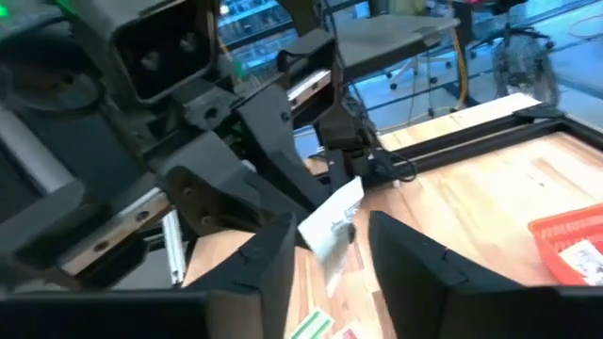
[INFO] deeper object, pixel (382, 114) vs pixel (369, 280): pixel (382, 114)
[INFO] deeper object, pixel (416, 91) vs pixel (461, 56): pixel (416, 91)
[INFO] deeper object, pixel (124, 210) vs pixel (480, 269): pixel (124, 210)
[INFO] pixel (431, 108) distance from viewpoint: 2.54 m
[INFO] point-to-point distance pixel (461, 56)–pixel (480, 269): 2.60 m
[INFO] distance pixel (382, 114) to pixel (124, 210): 2.78 m
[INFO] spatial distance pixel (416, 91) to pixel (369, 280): 2.79 m
